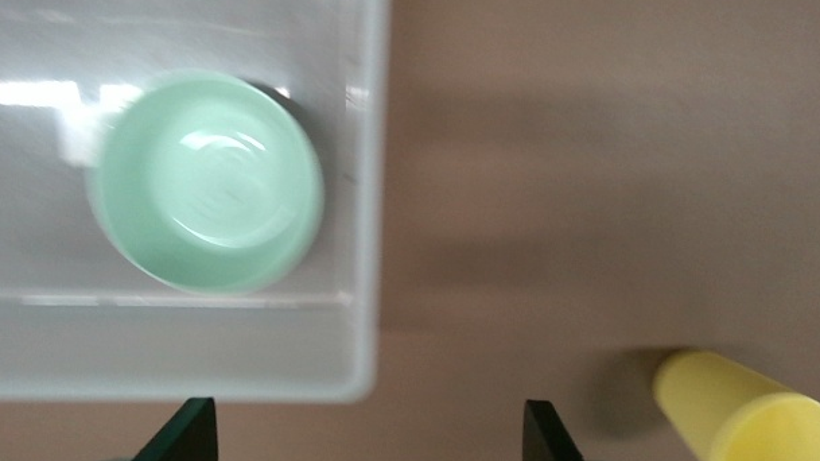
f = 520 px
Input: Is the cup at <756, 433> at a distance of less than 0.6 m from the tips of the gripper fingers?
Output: Yes.
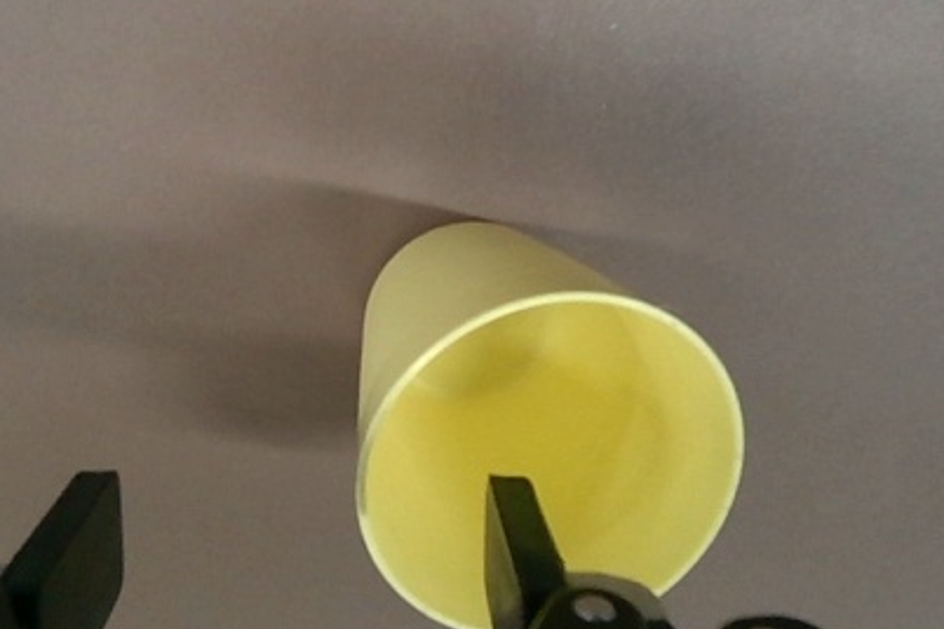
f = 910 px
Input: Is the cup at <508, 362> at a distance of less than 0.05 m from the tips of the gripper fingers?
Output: No.
